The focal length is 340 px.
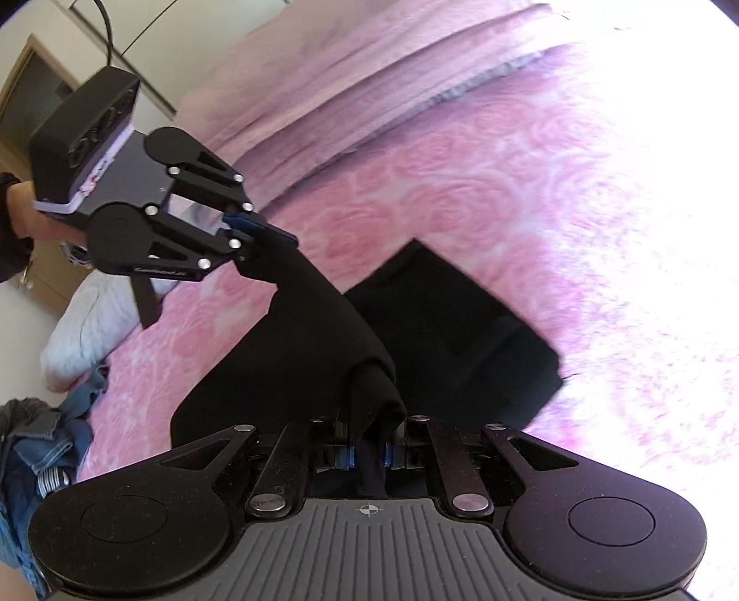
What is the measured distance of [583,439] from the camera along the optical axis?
20.1 cm

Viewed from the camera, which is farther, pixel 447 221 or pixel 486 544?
pixel 447 221

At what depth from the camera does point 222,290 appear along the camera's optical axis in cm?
58.5

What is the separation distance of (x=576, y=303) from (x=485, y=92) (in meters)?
0.466

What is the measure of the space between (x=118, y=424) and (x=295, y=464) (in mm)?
729

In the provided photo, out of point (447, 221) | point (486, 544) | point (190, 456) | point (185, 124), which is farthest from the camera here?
point (185, 124)

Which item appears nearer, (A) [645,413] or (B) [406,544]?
(B) [406,544]

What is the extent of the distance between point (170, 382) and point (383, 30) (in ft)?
2.288

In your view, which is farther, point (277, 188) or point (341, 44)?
point (277, 188)

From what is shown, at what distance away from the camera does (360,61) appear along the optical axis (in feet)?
1.532

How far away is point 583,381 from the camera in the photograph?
0.728ft

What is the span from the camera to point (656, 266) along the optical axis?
0.728ft

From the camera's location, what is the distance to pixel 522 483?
60 mm

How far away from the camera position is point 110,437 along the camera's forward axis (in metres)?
0.568

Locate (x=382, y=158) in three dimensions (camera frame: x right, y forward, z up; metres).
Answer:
(0.034, 0.537, 0.265)

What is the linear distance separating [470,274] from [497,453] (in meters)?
0.279

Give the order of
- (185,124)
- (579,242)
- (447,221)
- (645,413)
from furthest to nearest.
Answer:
(185,124), (447,221), (579,242), (645,413)

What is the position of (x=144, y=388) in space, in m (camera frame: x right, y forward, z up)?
(-0.418, 0.570, -0.135)

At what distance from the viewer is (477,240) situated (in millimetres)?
349

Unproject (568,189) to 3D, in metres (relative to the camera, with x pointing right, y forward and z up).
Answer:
(0.225, 0.314, 0.140)

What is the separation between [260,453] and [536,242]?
12.50 inches

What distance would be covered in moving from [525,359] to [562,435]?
0.069 m

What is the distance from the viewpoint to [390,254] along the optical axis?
40.7 centimetres
